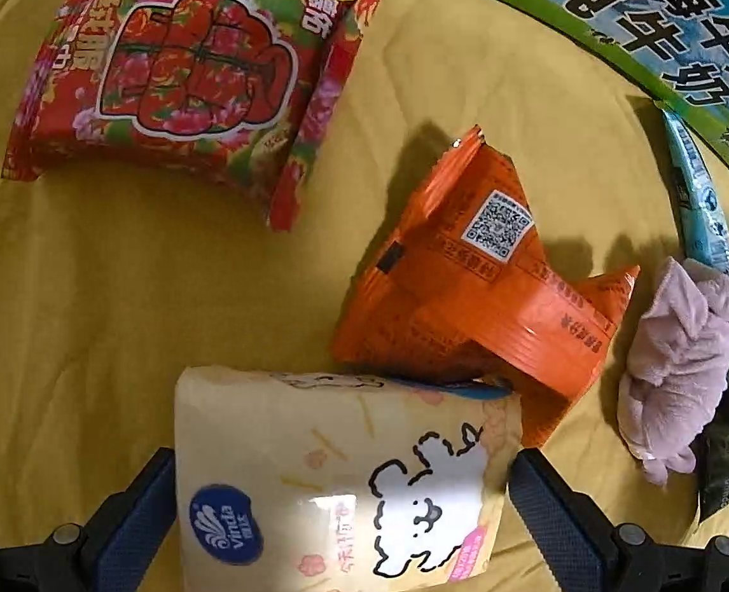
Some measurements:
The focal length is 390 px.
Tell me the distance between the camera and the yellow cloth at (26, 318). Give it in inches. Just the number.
4.2
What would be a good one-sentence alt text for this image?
Gripper jaws sit on either side of a pack with a cartoon animal on it, among colourful packets on a yellow surface.
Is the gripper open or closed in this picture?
Open, jaws apart
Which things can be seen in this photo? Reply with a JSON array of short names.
["tissue pack", "orange packet", "red floral packet", "green and blue packet", "slim blue packet", "lilac cloth item", "black item at the right edge", "yellow cloth", "gripper jaws"]
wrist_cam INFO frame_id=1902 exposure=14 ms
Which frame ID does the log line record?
1902
